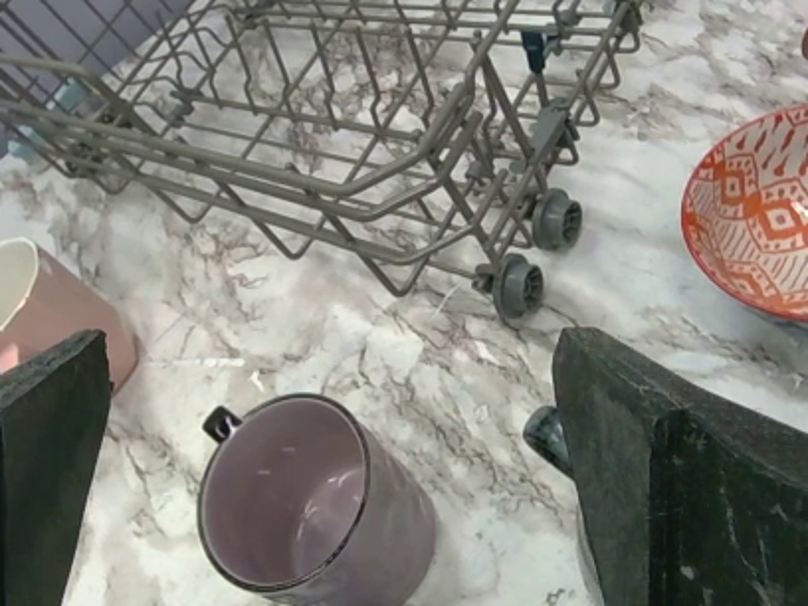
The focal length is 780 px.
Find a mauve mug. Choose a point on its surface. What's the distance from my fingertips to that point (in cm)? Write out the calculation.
Where the fingertips would meet: pixel (332, 341), depth ≈ 14.9 cm
Mauve mug: pixel (313, 519), depth ≈ 41.7 cm
Forward = object depth − fingertip depth = 41.7 − 14.9 = 26.8 cm
Right of the fingertips ≈ -2.2 cm
Down from the fingertips ≈ 12.9 cm
Distance = √(forward² + right² + down²) = √(26.8² + (-2.2)² + 12.9²) = 29.8 cm
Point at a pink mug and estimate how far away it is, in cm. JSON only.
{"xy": [28, 309], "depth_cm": 47.1}
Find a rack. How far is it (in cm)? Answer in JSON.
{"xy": [379, 22], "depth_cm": 66.6}
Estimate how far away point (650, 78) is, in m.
0.50
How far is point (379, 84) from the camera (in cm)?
61.7
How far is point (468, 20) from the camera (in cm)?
61.4
